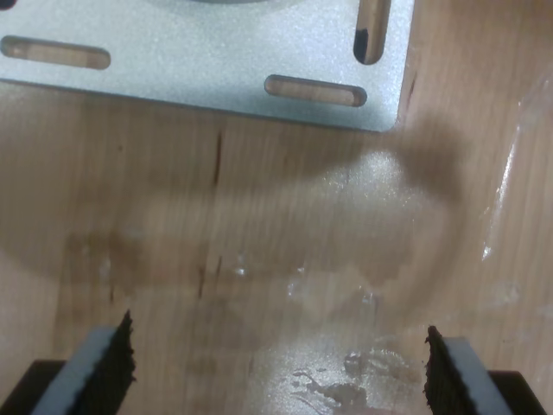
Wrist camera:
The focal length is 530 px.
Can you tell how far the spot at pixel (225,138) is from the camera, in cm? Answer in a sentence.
The camera sees the spot at pixel (225,138) at a depth of 17.4 centimeters.

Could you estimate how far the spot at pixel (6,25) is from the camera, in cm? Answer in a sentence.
The spot at pixel (6,25) sits 15.9 centimeters from the camera.

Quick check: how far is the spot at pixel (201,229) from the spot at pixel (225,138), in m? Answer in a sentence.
The real-world distance between the spot at pixel (201,229) and the spot at pixel (225,138) is approximately 0.032 meters.

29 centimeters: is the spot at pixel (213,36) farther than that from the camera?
No

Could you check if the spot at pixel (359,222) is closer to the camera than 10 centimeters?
No

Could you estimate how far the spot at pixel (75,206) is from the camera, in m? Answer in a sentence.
The distance between the lens and the spot at pixel (75,206) is 0.174 meters.

